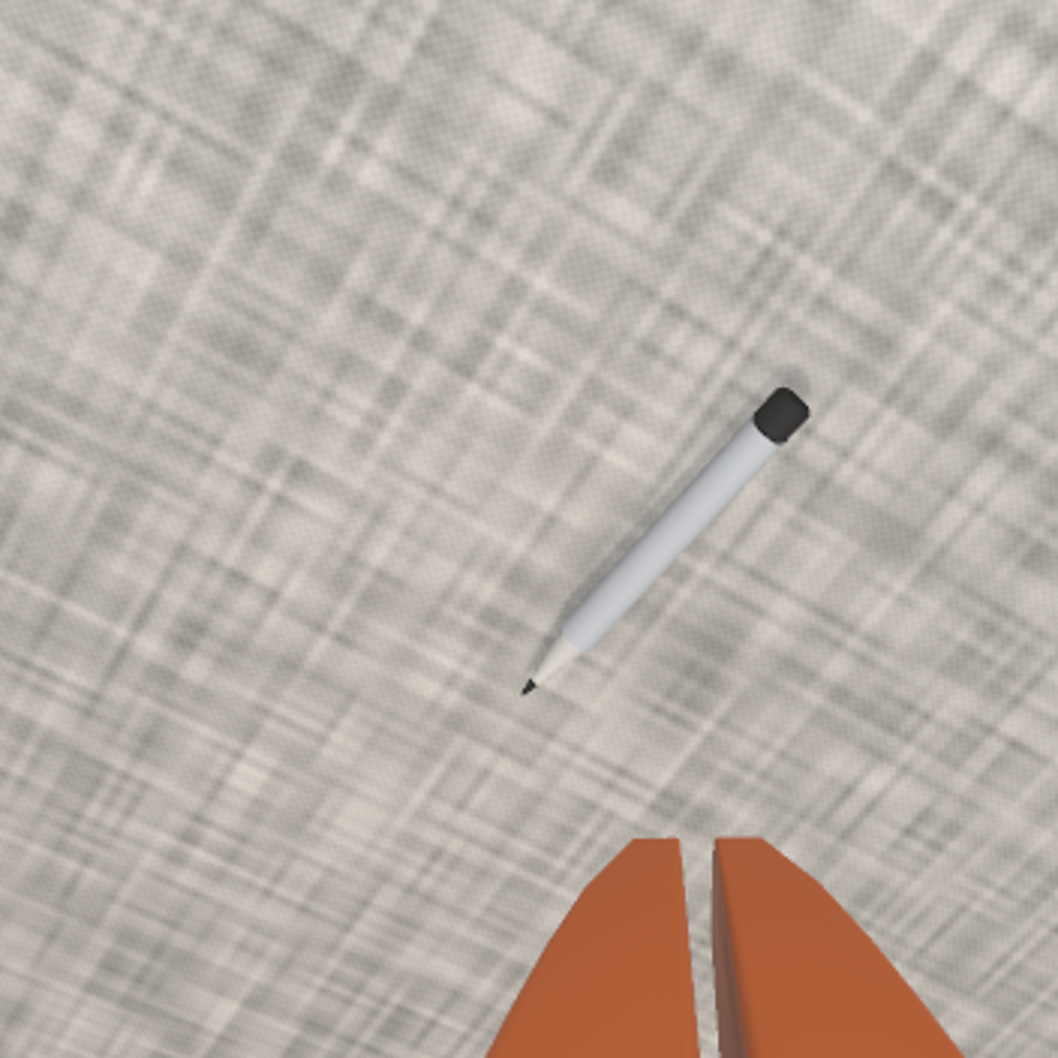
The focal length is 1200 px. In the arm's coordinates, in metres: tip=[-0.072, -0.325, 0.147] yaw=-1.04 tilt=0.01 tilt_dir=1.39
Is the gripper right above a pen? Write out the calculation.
Pen: at (674, 530)
Going straight down, the gripper lands at: (661, 402)
Gap right in the picture ≈ 0.003 m
Gap up in the picture ≈ -0.030 m
Picture right, in the arm's axes = (cos(yaw), sin(yaw)) = (cos(-1.04), sin(-1.04)) = (0.506, -0.862)
Picture up, in the arm's axes = (-sin(yaw), cos(yaw)) = (0.862, 0.506)
Move = gap right × picture right + gap up × picture up = 0.003 × (0.506, -0.862) + (-0.030) × (0.862, 0.506) = (-0.024, -0.018) m
New position = tip + move = (-0.072, -0.325) + (-0.024, -0.018) = (-0.096, -0.343) m
Distance to move = √((-0.024)² + (-0.018)²) = 0.030 m
Lined up (within 0.02 m)? 0.030 ≥ 0.02, so no
